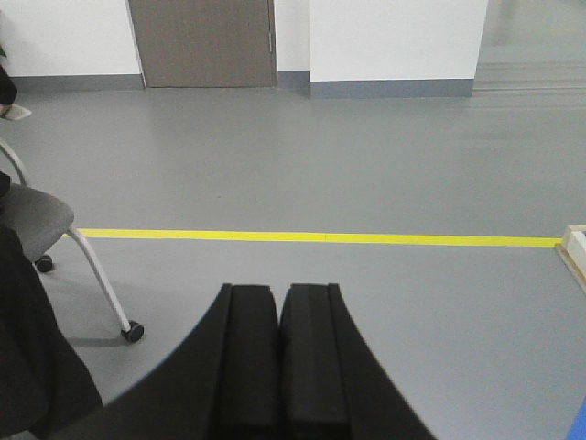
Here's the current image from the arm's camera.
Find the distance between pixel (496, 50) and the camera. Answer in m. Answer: It's roughly 2.676 meters from the lens.
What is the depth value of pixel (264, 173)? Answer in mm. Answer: The depth is 2019 millimeters.
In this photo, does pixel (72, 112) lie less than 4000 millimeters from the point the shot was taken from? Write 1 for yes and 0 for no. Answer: 1
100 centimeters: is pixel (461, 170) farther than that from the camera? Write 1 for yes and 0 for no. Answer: 1
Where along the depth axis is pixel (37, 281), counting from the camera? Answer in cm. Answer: Depth: 83.6 centimeters.
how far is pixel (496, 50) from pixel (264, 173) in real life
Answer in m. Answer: The distance is about 1.682 meters.
